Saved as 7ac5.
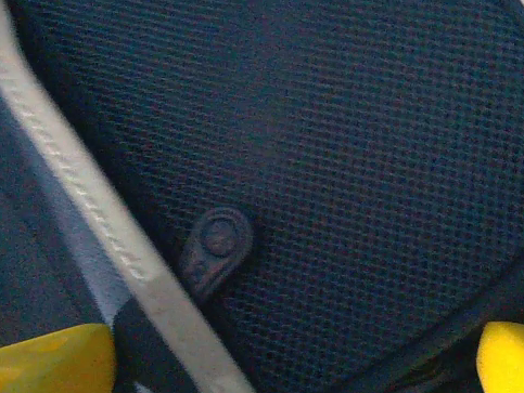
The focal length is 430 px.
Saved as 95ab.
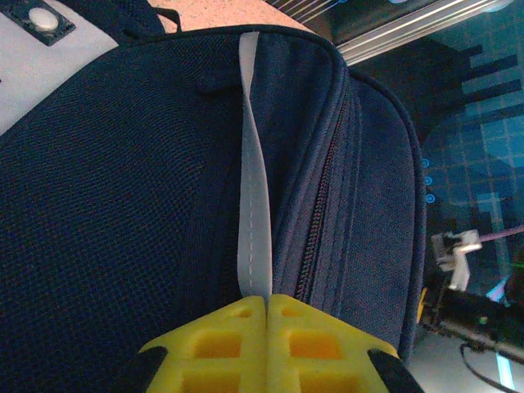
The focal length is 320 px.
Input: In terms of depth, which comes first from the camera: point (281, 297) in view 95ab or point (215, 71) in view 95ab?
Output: Point (281, 297) in view 95ab
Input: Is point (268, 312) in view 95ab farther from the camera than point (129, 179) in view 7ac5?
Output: No
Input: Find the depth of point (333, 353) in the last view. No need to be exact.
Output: 7 cm
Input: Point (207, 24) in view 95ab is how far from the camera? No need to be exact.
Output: 39 cm
